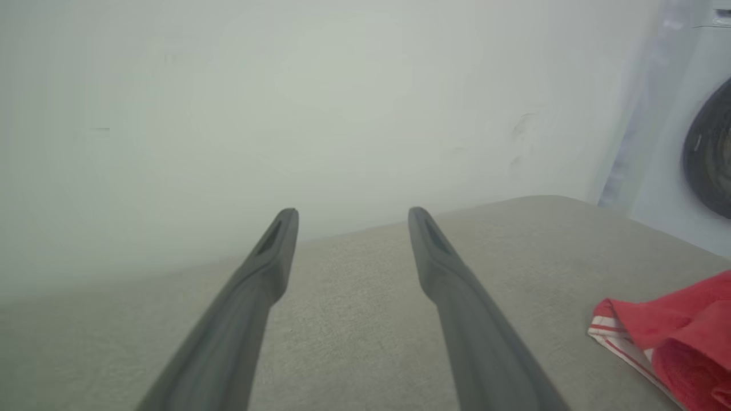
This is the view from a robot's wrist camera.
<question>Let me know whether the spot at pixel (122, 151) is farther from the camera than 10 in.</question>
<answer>Yes</answer>
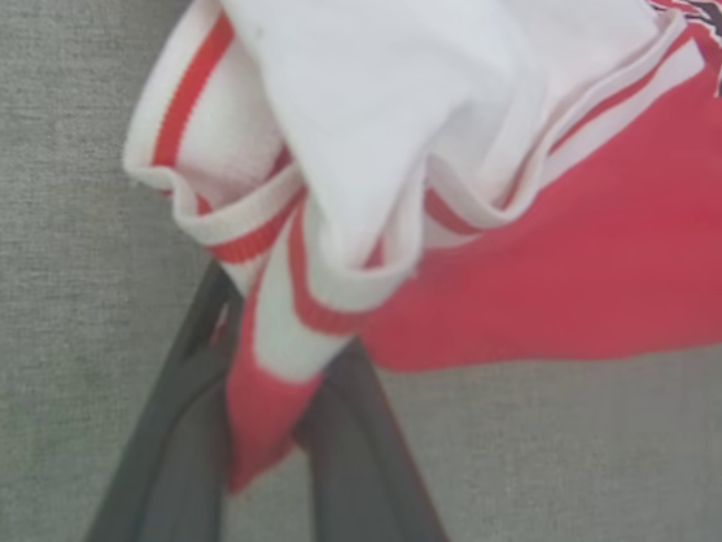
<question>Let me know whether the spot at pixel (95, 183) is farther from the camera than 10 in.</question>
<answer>No</answer>
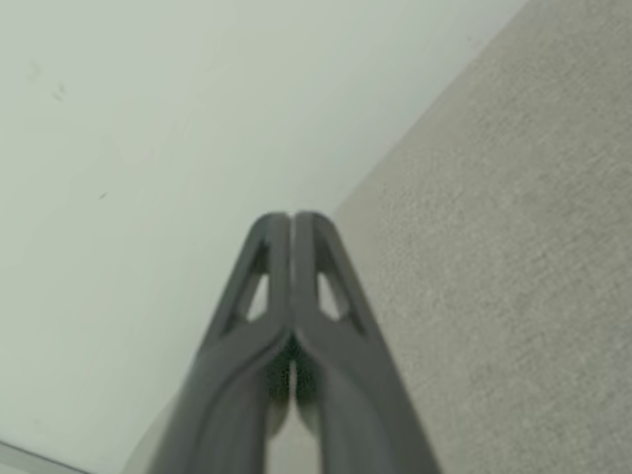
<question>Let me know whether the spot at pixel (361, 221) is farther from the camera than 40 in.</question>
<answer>No</answer>
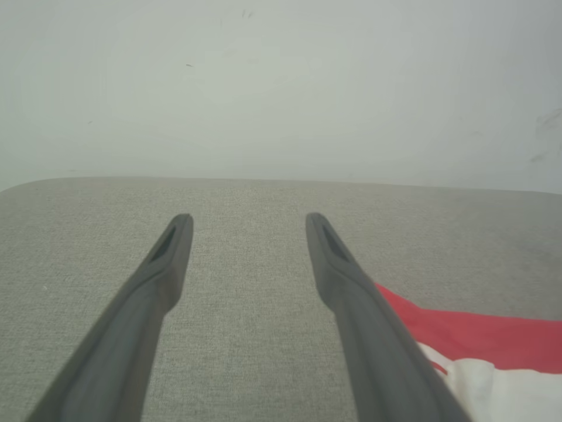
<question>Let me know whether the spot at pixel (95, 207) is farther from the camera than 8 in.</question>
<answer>Yes</answer>
